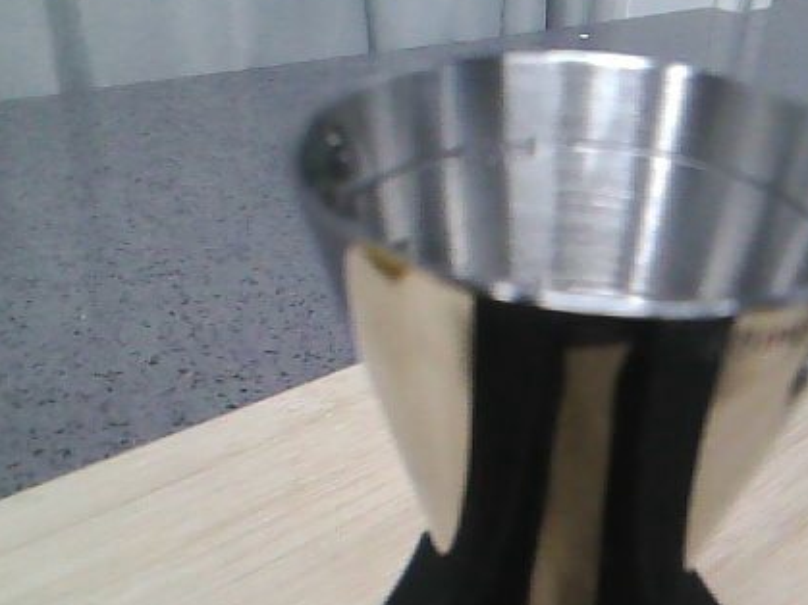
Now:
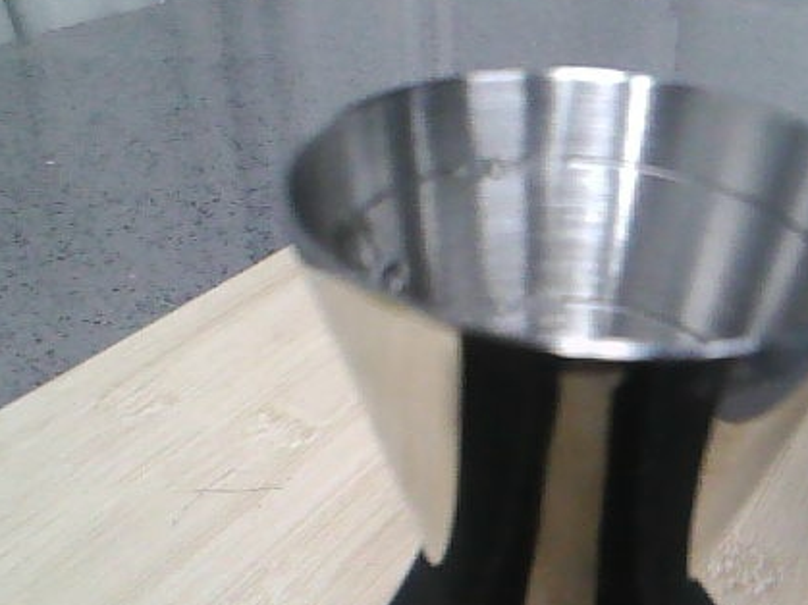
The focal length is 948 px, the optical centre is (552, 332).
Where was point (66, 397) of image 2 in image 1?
hidden
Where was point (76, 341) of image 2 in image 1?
hidden
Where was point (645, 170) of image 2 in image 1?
moved
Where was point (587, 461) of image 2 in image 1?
moved
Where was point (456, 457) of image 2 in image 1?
moved
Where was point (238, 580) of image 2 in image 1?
hidden
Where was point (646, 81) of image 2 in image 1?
moved
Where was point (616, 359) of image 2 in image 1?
moved
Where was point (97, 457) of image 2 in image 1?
hidden
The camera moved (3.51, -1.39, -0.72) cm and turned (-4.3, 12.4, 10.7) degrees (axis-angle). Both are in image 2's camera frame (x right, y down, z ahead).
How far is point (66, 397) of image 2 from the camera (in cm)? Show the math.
In image 1: hidden, so can't triangulate
Depth by eye ≈ 26.2 cm
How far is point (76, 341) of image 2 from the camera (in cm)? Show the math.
In image 1: hidden, so can't triangulate
Depth by eye ≈ 31.5 cm
